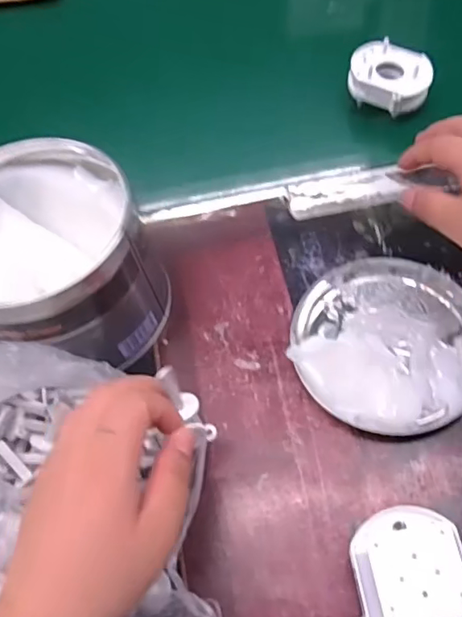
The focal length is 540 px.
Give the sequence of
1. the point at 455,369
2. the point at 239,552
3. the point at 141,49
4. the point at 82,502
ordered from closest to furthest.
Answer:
1. the point at 82,502
2. the point at 239,552
3. the point at 455,369
4. the point at 141,49

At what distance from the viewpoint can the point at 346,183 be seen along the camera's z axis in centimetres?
44.9

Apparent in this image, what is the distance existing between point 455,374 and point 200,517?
0.612 feet

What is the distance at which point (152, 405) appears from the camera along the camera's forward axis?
0.875 feet

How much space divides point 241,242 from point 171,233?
55 mm

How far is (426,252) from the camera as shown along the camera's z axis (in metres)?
0.40

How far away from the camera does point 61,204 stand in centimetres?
38.3

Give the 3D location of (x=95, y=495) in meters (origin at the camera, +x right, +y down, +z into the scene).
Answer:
(-0.058, 0.081, 0.237)

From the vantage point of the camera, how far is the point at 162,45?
0.74m

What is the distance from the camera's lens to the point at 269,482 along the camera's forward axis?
0.33 metres

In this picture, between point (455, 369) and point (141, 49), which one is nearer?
point (455, 369)

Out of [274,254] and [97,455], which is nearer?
[97,455]

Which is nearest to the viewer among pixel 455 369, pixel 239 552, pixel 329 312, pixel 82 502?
pixel 82 502

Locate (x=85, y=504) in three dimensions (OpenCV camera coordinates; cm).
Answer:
(-6.2, 8.5, 23.6)

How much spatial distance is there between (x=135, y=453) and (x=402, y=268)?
9.47 inches

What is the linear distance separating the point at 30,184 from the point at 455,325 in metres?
0.30

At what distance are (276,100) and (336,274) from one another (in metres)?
0.50

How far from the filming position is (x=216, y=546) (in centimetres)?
31.5

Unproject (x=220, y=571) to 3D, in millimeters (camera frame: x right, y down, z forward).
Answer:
(-5, 152, 307)

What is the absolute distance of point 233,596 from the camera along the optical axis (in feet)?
0.98

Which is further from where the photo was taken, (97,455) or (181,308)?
(181,308)

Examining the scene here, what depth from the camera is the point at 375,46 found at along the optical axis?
48.7 centimetres

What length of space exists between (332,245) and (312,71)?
0.48 meters
